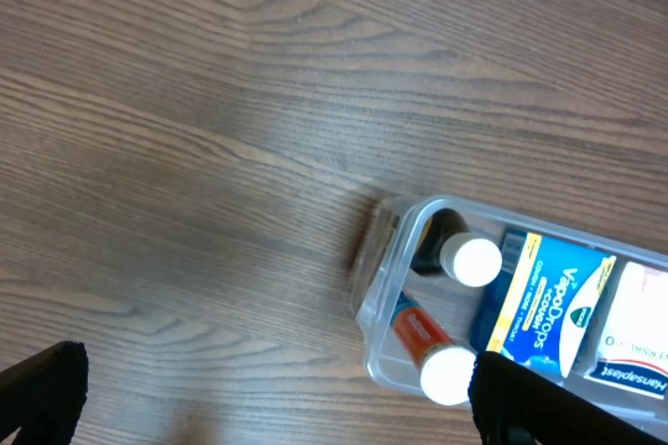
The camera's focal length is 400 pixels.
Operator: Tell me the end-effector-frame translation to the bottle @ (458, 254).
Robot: 10.6 cm to the right, 4.7 cm down, 13.3 cm forward
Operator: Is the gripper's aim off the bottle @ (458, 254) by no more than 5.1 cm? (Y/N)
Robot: N
